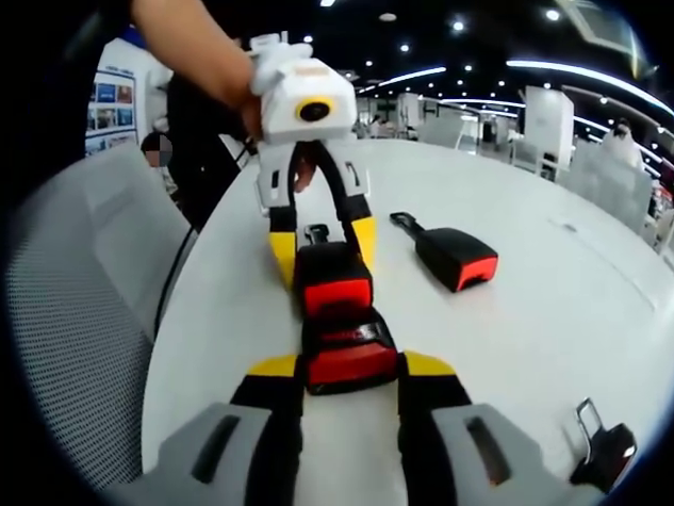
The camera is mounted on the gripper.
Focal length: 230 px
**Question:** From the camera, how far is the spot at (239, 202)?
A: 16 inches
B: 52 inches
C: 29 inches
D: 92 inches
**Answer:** A

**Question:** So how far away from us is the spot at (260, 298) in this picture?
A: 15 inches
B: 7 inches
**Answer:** B

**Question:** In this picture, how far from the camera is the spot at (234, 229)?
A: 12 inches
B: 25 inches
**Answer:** A

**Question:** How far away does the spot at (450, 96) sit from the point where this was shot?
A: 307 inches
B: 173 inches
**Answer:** B

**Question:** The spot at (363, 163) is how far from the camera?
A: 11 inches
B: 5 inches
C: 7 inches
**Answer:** C

